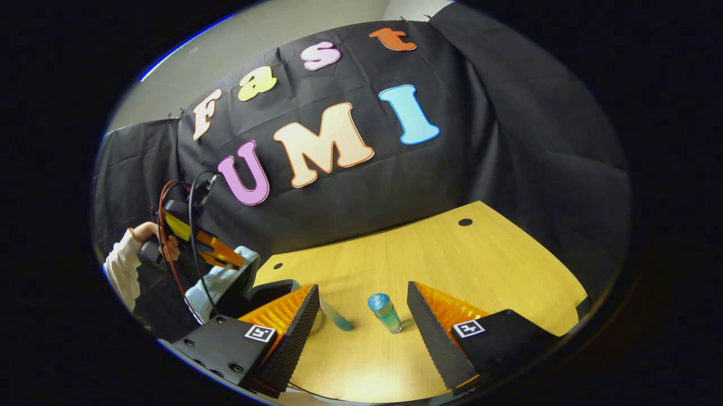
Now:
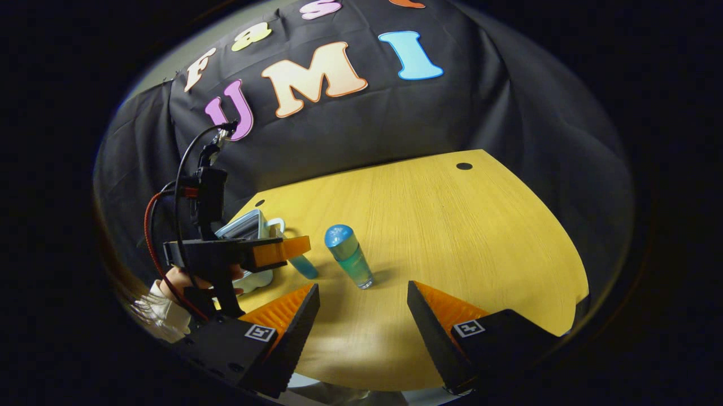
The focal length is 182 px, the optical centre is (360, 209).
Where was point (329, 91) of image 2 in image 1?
[340, 161]
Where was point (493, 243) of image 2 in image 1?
[496, 286]
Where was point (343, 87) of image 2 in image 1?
[352, 156]
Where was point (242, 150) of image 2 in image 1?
[258, 216]
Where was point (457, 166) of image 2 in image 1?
[459, 223]
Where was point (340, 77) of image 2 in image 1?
[349, 145]
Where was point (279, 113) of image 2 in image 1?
[294, 182]
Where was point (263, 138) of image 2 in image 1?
[279, 206]
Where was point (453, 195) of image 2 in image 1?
[459, 252]
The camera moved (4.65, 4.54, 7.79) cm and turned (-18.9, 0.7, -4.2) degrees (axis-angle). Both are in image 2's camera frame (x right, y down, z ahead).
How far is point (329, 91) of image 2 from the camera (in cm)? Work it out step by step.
Match in image 1: (340, 161)
Lens distortion: too large to triangulate
Depth: about 52.1 cm
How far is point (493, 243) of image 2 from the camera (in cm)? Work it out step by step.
Match in image 1: (496, 286)
Lens distortion: too large to triangulate
Depth: about 27.1 cm
